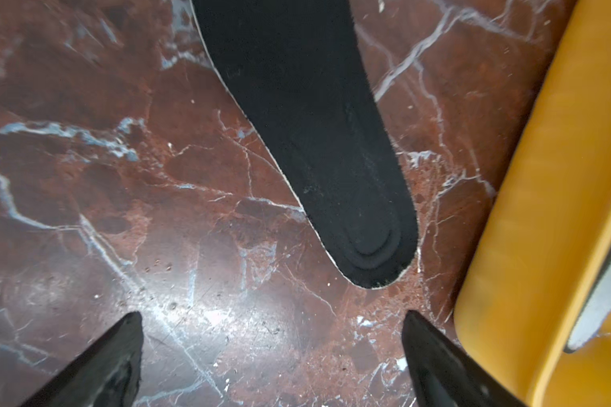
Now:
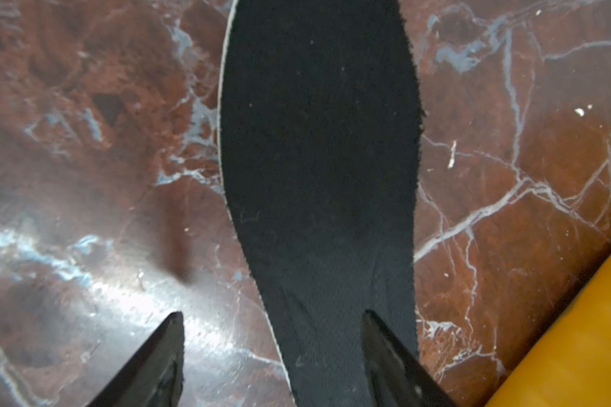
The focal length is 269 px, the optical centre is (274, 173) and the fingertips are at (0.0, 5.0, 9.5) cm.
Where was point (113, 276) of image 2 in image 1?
[150, 148]
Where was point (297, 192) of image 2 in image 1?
[264, 49]
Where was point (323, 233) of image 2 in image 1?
[293, 78]
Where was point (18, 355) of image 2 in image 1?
[100, 224]
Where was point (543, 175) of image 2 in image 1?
[465, 1]
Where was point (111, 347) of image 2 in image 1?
[165, 208]
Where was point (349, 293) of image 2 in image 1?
[329, 127]
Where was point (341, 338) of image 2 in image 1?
[337, 170]
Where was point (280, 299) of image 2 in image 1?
[276, 139]
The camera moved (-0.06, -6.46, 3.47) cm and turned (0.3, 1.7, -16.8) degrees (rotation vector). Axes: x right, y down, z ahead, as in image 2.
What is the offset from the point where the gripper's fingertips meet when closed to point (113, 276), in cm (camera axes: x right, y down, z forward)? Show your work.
Same point in image 1: (150, 148)
Lens distortion: small
Corrected for the turn = (150, 148) rotated by (-0.3, -1.7, 16.8) degrees = (153, 113)
Shift in y = 113 - 276 = -163 px
Pixels from centre = 113 - 173 = -60 px
Depth = (focal length * move down - pixels from centre * move ahead) / shift = (269 * (-6.46) - (-60) * 3.47) / (-163) = (-1737.74 - (-208.2)) / (-163) = -1529.54 / (-163) = 9.4 cm
Right of the camera: about -5.6 cm
Down from the camera: about 3.4 cm
Offset = (right, down, depth) - fingertips = (-5.6, 3.4, 9.4) - (0.0, 5.0, 9.5) = (-5.6, -1.6, -0.1) cm
If I closed now, would that point be between the fingertips? no
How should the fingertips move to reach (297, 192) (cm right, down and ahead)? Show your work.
Same point in image 1: (264, 49)
Lens distortion: small
Corrected for the turn = (264, 49) rotated by (-0.3, -1.7, 16.8) degrees = (292, 52)
Shift in y = 52 - 192 = -140 px
Pixels from centre = 52 - 173 = -121 px
Depth = (focal length * move down - pixels from centre * move ahead) / shift = (269 * (-6.46) - (-121) * 3.47) / (-140) = (-1737.74 - (-419.87)) / (-140) = -1317.87 / (-140) = 9.4 cm
Right of the camera = (x - centre x) * depth / focal length = (297 - 274) * 9.4 / 269 = 0.8 cm
Down from the camera = (y - centre y) * depth / focal length = (192 - 173) * 9.4 / 269 = 0.7 cm
Offset = (right, down, depth) - fingertips = (0.8, 0.7, 9.4) - (0.0, 5.0, 9.5) = (0.8, -4.3, -0.1) cm
If I closed now, would that point be between the fingertips? no
